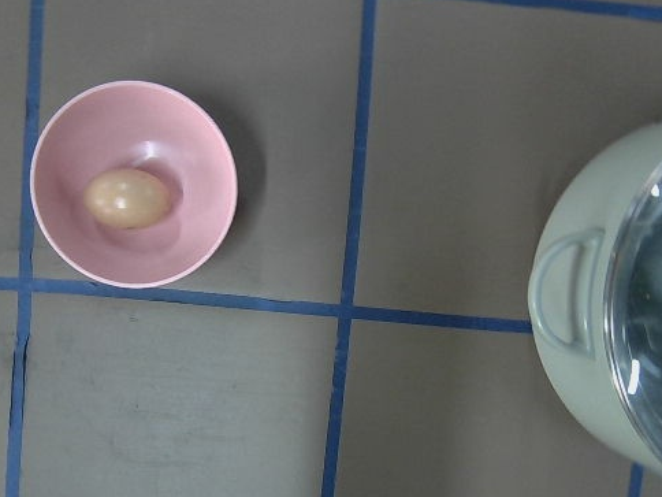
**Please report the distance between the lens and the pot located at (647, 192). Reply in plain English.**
The distance from the camera to the pot located at (647, 192) is 34.4 cm.

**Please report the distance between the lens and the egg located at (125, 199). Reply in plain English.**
The distance from the camera to the egg located at (125, 199) is 43.4 cm.

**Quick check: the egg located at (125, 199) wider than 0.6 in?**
yes

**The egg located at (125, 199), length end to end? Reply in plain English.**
The span of the egg located at (125, 199) along its longest direction is 5.9 cm.

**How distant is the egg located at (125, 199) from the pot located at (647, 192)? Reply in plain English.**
The real-world distance between the pot located at (647, 192) and the egg located at (125, 199) is approximately 32.6 cm.

